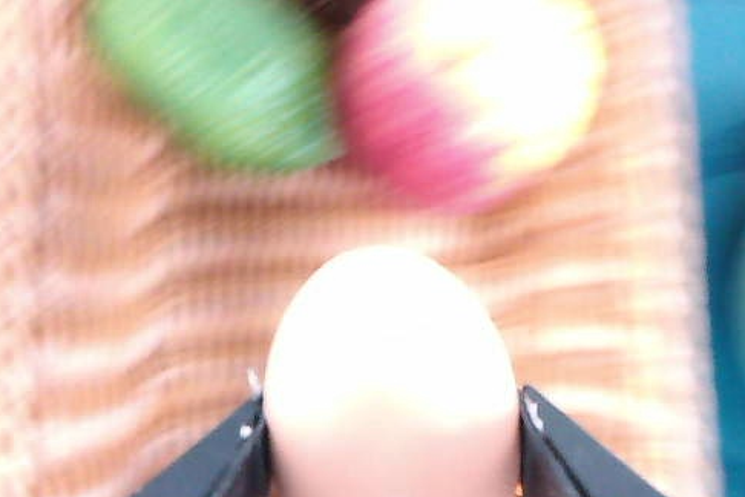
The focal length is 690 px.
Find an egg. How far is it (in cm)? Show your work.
Pixel: (390, 404)
Edges: (271, 452), (517, 420)
Apparent size = sqrt((517 - 271)**2 + (452 - 420)**2) = 248 px
Physical size ~ 3.8 cm
Depth = focal length * physical size / apparent size = 690 * 3.8 / 248 = 10.6 cm
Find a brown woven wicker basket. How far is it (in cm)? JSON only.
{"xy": [147, 270], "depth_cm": 24.0}
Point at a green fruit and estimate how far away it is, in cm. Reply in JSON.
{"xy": [209, 45], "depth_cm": 20.1}
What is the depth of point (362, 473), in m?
0.097
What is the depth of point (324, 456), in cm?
9.9
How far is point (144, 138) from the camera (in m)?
0.245
